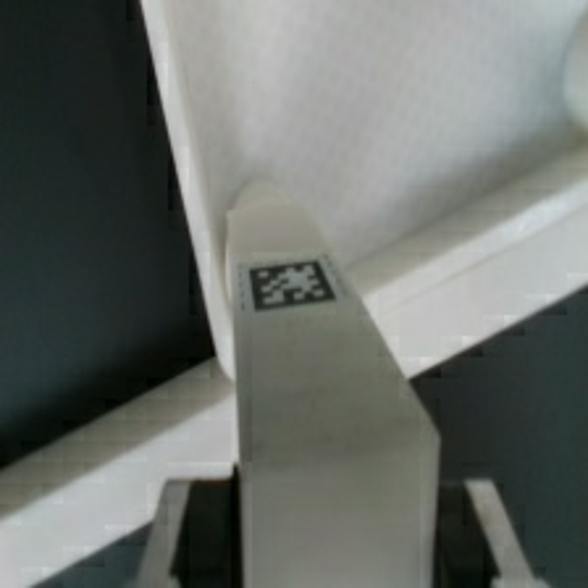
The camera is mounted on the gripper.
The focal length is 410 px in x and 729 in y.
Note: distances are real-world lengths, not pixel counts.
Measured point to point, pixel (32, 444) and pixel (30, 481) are 1.8 cm apart.
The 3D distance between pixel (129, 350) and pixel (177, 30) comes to 8.4 cm.
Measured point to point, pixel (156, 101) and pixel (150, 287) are 4.7 cm apart.
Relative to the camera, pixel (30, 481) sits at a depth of 17.9 cm.
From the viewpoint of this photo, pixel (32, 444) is 19.4 cm away.
